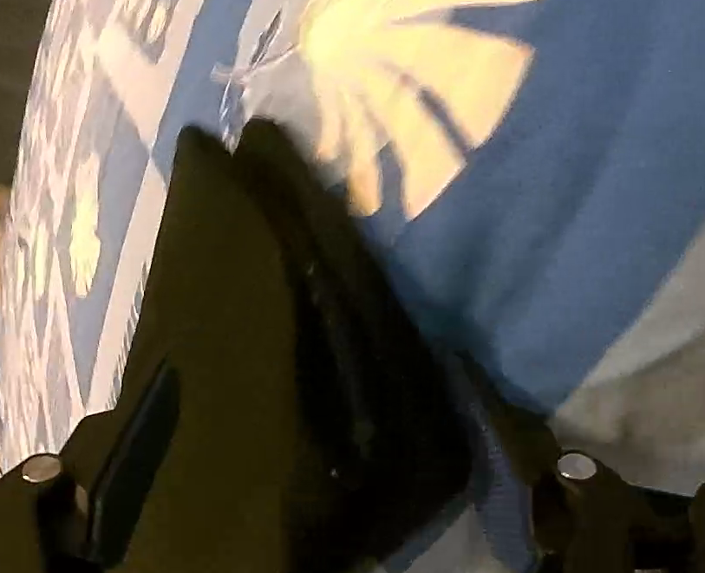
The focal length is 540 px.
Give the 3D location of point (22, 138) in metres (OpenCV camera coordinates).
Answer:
(-0.975, -0.421, 1.319)

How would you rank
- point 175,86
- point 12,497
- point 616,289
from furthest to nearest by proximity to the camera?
point 175,86, point 616,289, point 12,497

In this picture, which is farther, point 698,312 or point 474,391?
point 474,391

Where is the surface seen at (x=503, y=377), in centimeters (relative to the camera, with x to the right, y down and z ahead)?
(3.2, 2.0, 10.9)

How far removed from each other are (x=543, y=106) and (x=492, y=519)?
0.076 m

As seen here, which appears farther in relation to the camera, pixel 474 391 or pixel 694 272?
pixel 474 391

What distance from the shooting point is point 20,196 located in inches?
43.20

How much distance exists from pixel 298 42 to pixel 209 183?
0.060m

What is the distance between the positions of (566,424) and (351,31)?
0.385 feet

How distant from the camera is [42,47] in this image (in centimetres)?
116.7

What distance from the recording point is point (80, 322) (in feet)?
1.292

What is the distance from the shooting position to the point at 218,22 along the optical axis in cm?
21.3

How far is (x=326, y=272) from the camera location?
139 mm

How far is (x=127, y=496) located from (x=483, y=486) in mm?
60

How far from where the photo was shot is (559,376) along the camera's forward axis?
99 millimetres

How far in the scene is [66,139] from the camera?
0.541 m

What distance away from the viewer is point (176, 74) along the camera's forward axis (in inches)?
9.82

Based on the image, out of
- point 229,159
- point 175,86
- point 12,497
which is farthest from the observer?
point 175,86

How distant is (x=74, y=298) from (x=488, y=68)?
42.1 cm

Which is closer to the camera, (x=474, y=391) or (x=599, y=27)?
(x=599, y=27)

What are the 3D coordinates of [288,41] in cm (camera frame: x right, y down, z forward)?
(-2.1, -8.3, 16.7)

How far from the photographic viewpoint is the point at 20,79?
242.9cm
